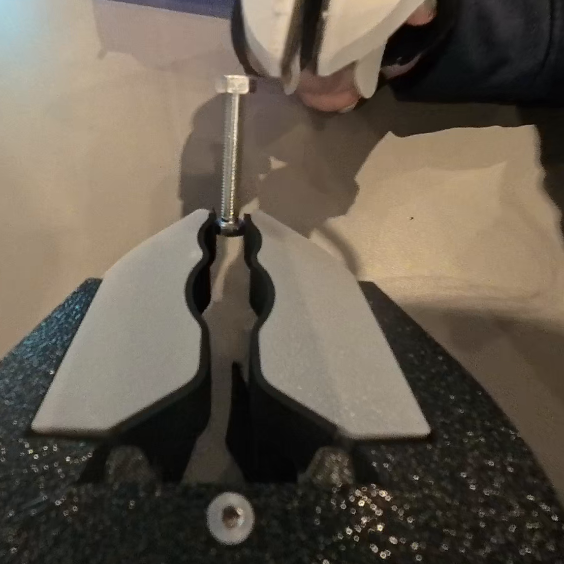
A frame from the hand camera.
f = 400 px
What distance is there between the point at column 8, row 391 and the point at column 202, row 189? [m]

0.155 meters

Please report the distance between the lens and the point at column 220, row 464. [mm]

147 millimeters

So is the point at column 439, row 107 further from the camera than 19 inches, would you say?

nope

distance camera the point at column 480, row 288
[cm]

19.2 centimeters

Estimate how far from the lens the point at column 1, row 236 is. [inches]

7.0 inches

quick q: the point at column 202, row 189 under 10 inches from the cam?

yep

